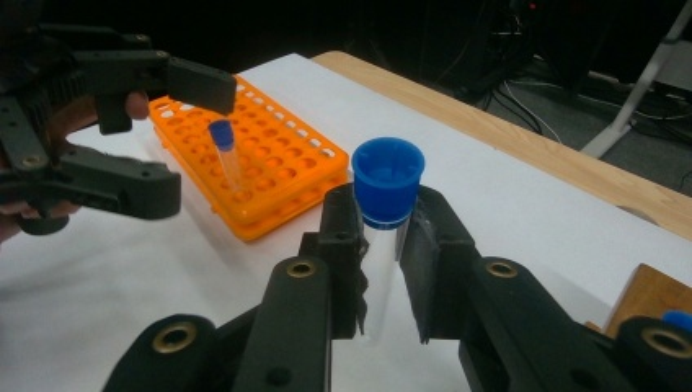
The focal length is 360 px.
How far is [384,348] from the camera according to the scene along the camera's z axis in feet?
0.83

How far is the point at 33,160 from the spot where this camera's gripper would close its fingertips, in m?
0.12

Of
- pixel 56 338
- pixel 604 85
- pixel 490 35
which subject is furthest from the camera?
pixel 604 85

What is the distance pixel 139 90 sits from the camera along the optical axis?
200 millimetres

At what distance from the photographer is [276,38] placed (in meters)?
1.30

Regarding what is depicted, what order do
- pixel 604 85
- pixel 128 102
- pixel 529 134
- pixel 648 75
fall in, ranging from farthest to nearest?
pixel 604 85 → pixel 648 75 → pixel 529 134 → pixel 128 102

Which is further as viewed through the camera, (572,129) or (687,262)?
(572,129)

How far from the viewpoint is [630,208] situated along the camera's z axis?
0.37 meters

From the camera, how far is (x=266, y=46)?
1.27 m

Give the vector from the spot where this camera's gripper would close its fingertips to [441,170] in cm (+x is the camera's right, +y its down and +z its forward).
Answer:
(9.8, -3.4, 28.1)

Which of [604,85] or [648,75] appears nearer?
[648,75]

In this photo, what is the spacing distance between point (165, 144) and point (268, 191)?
0.567 ft

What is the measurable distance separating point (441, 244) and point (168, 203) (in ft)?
0.37

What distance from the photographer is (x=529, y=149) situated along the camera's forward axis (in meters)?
0.45

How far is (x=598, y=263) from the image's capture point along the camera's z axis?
0.30m

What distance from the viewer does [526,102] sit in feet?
5.61

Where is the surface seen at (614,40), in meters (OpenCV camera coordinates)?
(1.322, -0.764, 1.729)

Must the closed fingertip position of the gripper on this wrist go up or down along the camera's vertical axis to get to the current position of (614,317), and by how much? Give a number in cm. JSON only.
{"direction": "down", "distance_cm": 5.6}

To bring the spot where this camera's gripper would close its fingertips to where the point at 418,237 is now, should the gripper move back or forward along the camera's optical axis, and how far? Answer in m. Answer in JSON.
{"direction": "back", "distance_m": 0.031}

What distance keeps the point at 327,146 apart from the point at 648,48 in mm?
2053

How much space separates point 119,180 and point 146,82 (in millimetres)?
98

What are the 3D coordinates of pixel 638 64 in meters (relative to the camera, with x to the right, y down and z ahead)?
(1.427, -0.636, 1.711)

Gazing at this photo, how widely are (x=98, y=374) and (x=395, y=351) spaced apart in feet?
0.68

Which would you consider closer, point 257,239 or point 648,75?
point 257,239

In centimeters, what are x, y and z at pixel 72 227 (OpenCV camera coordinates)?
(-26.5, 3.1, 34.2)

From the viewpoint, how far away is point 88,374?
0.803ft

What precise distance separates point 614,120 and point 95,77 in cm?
195.8
